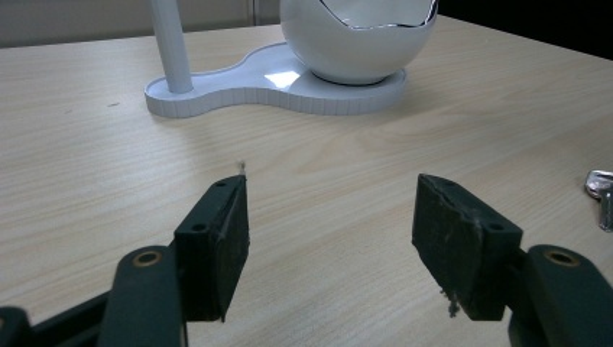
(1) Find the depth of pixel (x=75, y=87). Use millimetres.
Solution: It's 291 mm away.
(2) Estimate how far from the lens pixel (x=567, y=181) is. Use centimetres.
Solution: 21.5 cm, roughly.
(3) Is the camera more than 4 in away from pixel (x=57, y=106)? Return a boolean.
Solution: True
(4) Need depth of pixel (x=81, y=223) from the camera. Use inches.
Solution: 6.4 in, roughly.
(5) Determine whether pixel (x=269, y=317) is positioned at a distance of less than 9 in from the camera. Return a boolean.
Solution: True
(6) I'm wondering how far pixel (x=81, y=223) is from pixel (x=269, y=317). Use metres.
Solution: That's roughly 0.112 m.
